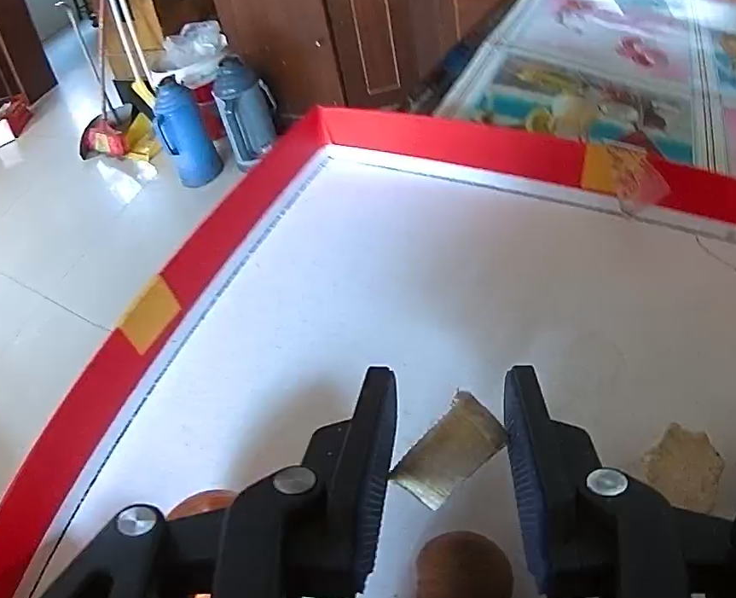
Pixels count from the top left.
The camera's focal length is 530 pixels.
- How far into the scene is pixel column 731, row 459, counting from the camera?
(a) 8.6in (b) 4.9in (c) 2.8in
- b
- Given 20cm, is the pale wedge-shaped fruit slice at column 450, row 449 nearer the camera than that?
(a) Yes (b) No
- a
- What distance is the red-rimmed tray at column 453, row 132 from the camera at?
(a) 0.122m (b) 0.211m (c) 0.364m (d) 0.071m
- b
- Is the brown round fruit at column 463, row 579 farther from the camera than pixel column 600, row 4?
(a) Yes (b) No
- b
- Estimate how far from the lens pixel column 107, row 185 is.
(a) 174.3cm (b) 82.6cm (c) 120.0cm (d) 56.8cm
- a
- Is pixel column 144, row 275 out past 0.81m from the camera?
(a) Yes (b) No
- a
